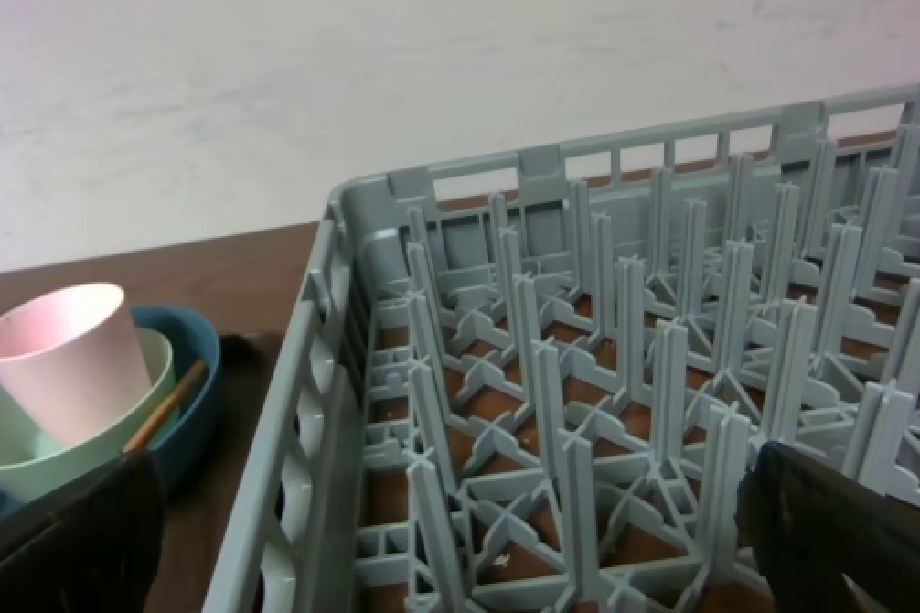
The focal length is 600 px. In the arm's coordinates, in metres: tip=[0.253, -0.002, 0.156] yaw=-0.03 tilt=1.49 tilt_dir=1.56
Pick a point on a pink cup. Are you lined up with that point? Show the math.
Pink cup: pixel (57, 348)
Where the gripper would land if it went straight down: below the image
Gap right in the image ≈ -0.215 m
Gap up in the image ≈ 0.180 m
Image right, in the arm's axes = (cos(yaw), sin(yaw)) = (cos(-0.03), sin(-0.03)) = (1.000, -0.030)
Image up, in the arm's axes = (-sin(yaw), cos(yaw)) = (0.030, 1.000)
Move = gap right × image right + gap up × image up = -0.215 × (1.000, -0.030) + 0.180 × (0.030, 1.000) = (-0.210, 0.186) m
Target = tip + move = (0.253, -0.002) + (-0.210, 0.186) = (0.043, 0.184) m
Distance to move = √((-0.210)² + 0.186²) = 0.281 m
Lined up (within 0.02 m)? 0.281 ≥ 0.02, so no
